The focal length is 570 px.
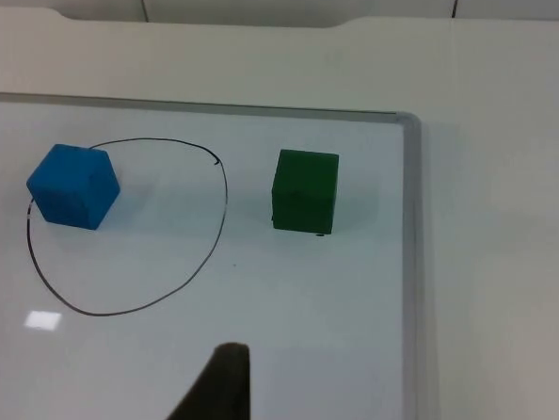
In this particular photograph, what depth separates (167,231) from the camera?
1.609 ft

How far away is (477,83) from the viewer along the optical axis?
2.022 feet

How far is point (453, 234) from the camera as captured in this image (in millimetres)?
478

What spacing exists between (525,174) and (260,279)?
0.260m

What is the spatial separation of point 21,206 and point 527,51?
21.77 inches

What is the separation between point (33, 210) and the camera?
1.689ft

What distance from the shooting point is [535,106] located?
1.920 ft

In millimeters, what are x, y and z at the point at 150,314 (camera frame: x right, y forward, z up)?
(-99, 435, -79)

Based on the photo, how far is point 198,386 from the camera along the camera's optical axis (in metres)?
0.096

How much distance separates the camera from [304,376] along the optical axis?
39.4 centimetres

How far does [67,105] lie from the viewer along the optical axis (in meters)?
0.619

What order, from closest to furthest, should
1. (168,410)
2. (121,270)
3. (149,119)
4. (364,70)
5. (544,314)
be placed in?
(168,410)
(544,314)
(121,270)
(149,119)
(364,70)

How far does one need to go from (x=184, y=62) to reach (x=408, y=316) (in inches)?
16.01

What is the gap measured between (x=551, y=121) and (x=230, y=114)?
31.6cm

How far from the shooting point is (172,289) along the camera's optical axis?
449 millimetres

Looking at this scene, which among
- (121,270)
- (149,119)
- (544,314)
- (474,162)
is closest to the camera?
(544,314)

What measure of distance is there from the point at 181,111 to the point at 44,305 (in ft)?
0.826

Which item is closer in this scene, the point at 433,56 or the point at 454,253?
the point at 454,253

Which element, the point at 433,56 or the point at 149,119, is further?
the point at 433,56

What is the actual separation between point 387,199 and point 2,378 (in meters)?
0.334

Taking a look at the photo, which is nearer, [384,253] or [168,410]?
[168,410]

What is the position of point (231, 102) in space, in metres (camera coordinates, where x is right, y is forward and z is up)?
(-0.052, 0.615, 0.115)

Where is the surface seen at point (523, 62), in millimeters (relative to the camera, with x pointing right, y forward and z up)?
(265, 637, 160)
